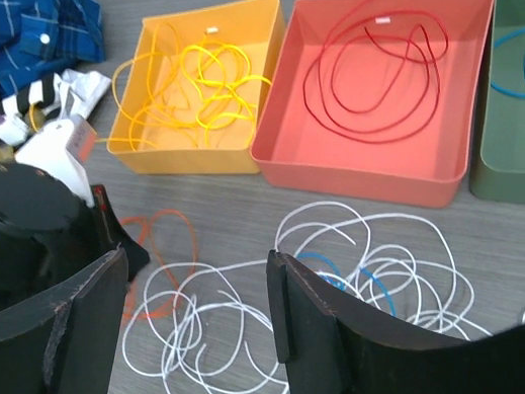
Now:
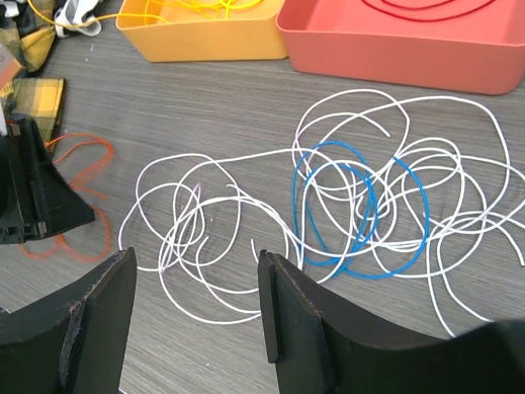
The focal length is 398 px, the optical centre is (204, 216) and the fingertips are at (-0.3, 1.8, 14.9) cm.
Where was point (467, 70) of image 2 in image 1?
[411, 193]
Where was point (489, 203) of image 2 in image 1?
[443, 303]
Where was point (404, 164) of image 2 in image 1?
[369, 272]
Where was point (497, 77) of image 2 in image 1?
[435, 198]
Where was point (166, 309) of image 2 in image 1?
out of view
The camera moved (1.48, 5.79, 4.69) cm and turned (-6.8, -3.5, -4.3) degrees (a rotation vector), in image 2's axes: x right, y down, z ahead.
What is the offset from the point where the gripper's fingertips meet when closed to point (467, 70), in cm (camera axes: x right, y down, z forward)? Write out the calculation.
Same point in image 1: (411, 193)
Lens distortion: small
Without the rotation = (411, 193) rotated by (6.8, 3.5, 4.3) degrees = (449, 161)
Disparity in y = 161 - 70 = 91 px
Pixels from centre = 161 - 216 = -55 px
Depth = (focal length × move down - pixels from centre × move ahead) / disparity = (398 × 5.79 - (-55) × 4.69) / 91 = (2304.42 - (-257.95)) / 91 = 2562.37 / 91 = 28.2 cm
Right of the camera ≈ 19.0 cm
Down from the camera ≈ -10.5 cm
From the fingertips = (right, down, depth) - fingertips = (19.0, -10.5, 28.2) - (-0.3, 1.8, 14.9) = (19.3, -12.3, 13.3) cm
Between the fingers? no
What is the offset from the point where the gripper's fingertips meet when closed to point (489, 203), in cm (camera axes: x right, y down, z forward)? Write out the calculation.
Same point in image 1: (443, 303)
Lens distortion: small
Without the rotation = (443, 303) rotated by (6.8, 3.5, 4.3) degrees = (466, 276)
Disparity in y = 276 - 203 = 73 px
Pixels from centre = 276 - 216 = 60 px
Depth = (focal length × move down - pixels from centre × move ahead) / disparity = (398 × 5.79 - 60 × 4.69) / 73 = (2304.42 - 281.4) / 73 = 2023.02 / 73 = 27.7 cm
Right of the camera ≈ 20.1 cm
Down from the camera ≈ -0.9 cm
From the fingertips = (right, down, depth) - fingertips = (20.1, -0.9, 27.7) - (-0.3, 1.8, 14.9) = (20.4, -2.7, 12.8) cm
Between the fingers? no
